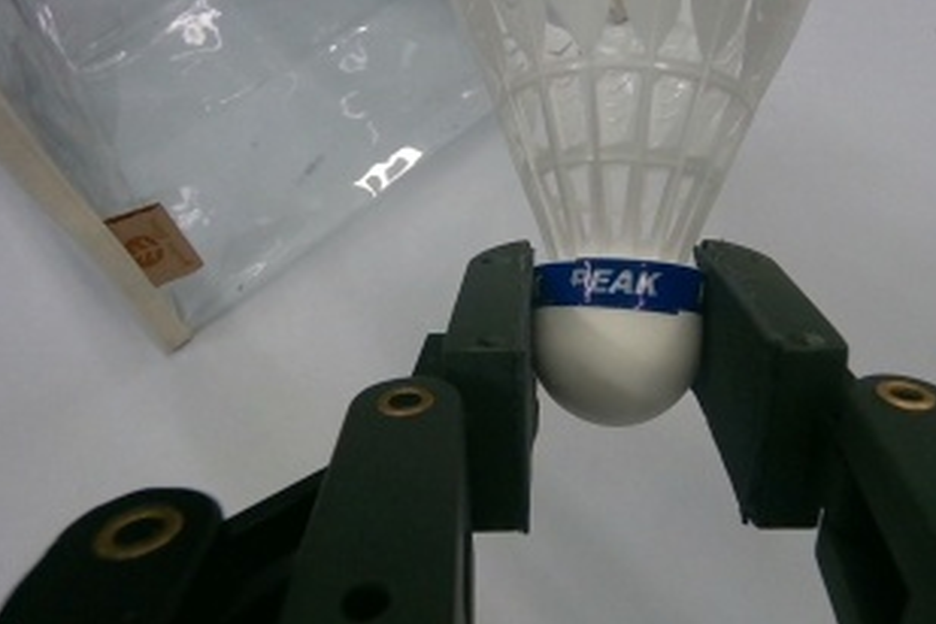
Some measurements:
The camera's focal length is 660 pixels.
Input: What's the small brown label at pixel (146,231)'s width (cm)? Round it.
Output: 2 cm
Input: Work out how far the small brown label at pixel (146,231) is from the white shuttlecock at pixel (634,37). Answer in cm. Round it.
Output: 19 cm
Input: From the image, estimate how long the small brown label at pixel (146,231) really is. Answer in cm. Round it.
Output: 3 cm
Input: Checking: how far is the small brown label at pixel (146,231) from my camera right now (cm)? Round it.
Output: 22 cm
Input: Find the distance between the white shuttlecock at pixel (634,37) and the camera. Answer in cm. Round it.
Output: 9 cm
